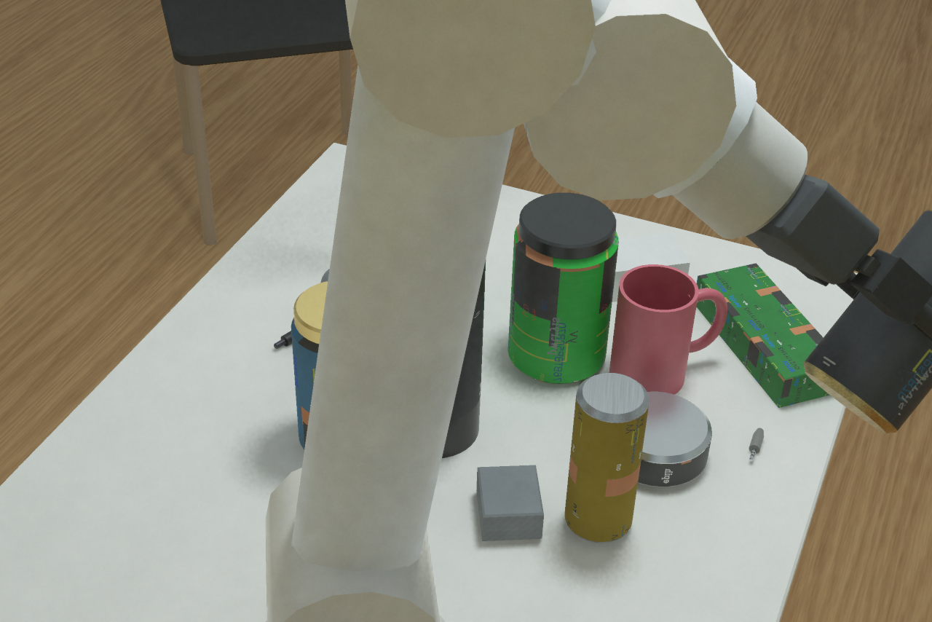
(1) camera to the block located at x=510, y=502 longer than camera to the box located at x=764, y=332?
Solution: No
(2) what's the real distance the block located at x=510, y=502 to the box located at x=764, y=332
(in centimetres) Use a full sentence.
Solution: The real-world distance between the block located at x=510, y=502 and the box located at x=764, y=332 is approximately 31.0cm.
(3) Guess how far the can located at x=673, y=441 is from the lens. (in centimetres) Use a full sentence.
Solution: The camera sees the can located at x=673, y=441 at a depth of 110.8cm.
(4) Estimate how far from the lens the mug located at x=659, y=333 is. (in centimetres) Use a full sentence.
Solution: The mug located at x=659, y=333 sits 115.3cm from the camera.
